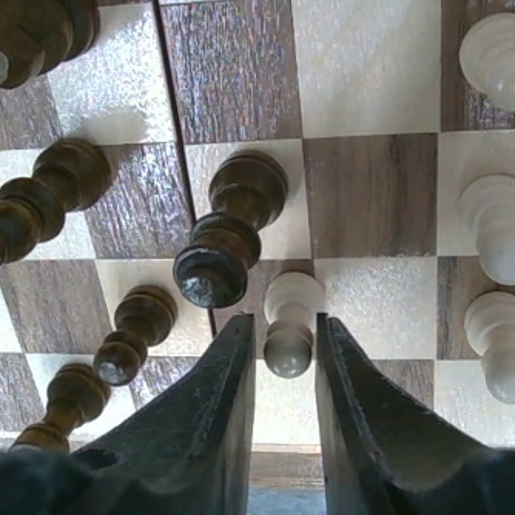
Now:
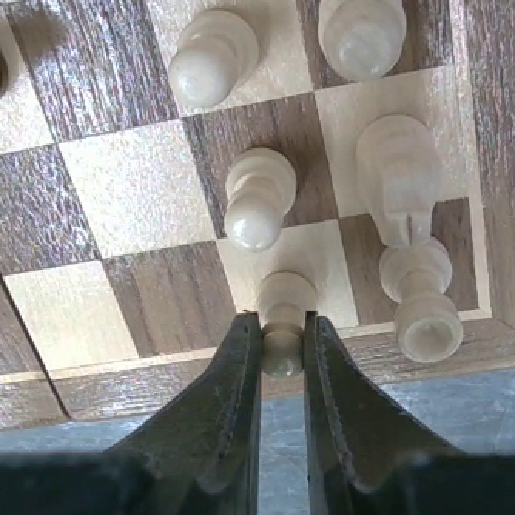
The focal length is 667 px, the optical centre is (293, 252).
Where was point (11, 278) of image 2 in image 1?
hidden
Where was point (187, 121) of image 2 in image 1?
[442, 259]
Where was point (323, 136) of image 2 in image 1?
out of view
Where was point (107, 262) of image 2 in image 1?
hidden
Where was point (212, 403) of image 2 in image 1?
on the gripper
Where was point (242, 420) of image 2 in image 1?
on the gripper
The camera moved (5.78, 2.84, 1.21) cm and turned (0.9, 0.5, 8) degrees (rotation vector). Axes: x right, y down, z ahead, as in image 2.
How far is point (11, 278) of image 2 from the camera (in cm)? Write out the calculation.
In image 1: hidden, so can't triangulate
Depth by eye ≈ 16.9 cm
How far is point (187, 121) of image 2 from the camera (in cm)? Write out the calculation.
In image 1: (442, 259)
Lens distortion: small
Corrected for the turn = (442, 259) rotated by (-0.9, -0.5, -8) degrees = (436, 249)
Disparity in x = 436 - 187 = 249 px
Pixels from centre = 436 - 293 = 143 px
Depth = (focal length · move right - pixels from centre · move ahead) / disparity = (667 · 5.78 - 143 · 1.21) / 249 = (3855.26 - 173.03) / 249 = 3682.23 / 249 = 14.8 cm
